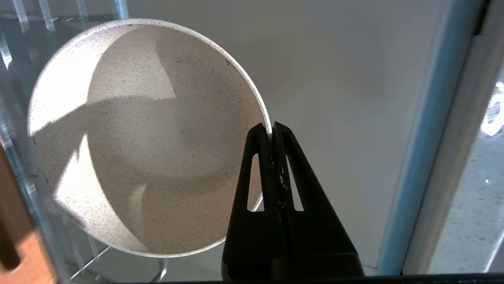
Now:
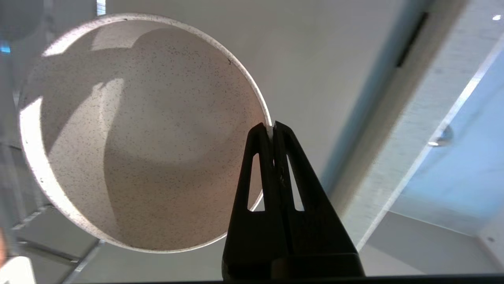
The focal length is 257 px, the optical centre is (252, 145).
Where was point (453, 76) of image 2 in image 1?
out of view
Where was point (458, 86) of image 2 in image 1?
out of view
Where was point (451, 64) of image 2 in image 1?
out of view
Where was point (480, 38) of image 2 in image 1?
out of view
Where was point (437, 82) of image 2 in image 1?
out of view
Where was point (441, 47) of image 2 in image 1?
out of view
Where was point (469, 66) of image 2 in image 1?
out of view
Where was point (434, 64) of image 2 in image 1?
out of view
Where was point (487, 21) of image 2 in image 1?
out of view
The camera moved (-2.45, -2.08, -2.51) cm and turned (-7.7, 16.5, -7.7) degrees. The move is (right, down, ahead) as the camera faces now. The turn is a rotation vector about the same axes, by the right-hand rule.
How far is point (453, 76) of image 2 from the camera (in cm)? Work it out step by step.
Same point in image 1: out of view, so can't triangulate
Estimated depth: about 21.1 cm
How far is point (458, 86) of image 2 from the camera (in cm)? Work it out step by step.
Same point in image 1: out of view, so can't triangulate
Estimated depth: about 21.4 cm
